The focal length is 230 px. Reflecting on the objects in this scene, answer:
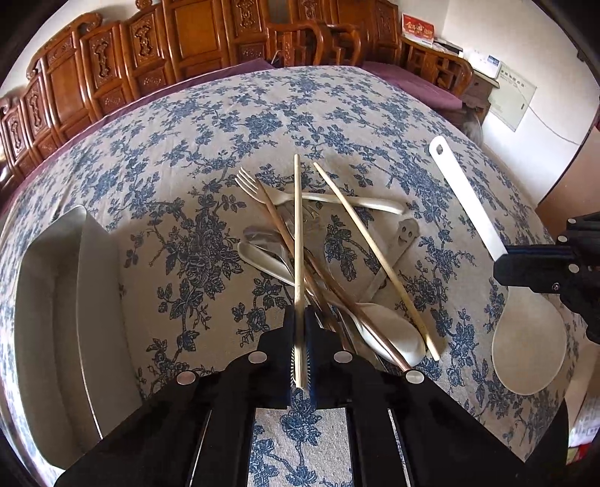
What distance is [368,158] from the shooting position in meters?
0.23

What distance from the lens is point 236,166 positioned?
0.22 meters

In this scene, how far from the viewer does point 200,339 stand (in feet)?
0.45

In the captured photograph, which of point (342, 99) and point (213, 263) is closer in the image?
point (213, 263)

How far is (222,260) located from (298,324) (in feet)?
0.27

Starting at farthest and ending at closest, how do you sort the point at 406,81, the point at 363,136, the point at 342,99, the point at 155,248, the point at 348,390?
the point at 406,81 > the point at 342,99 > the point at 363,136 > the point at 155,248 > the point at 348,390

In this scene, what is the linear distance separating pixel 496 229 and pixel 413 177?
12.0 centimetres

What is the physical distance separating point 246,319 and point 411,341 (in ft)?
0.35

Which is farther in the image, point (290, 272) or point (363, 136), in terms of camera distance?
point (363, 136)

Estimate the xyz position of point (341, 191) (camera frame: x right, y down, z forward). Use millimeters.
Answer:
(39, -58, 204)

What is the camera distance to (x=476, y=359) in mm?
129

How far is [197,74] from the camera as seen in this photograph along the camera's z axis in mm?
740

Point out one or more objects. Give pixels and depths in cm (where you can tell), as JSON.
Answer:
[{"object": "white rice paddle", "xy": [525, 337]}, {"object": "pale chopstick", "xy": [297, 232], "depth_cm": 15.4}, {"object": "tabletop", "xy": [187, 149], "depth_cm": 23.8}]

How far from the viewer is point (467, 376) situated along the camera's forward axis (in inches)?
4.83

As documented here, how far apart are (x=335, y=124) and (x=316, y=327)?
27.2 centimetres

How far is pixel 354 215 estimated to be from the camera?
0.18 m

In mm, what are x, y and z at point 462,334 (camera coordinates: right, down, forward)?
(128, 62, 140)

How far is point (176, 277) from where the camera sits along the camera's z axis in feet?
0.52
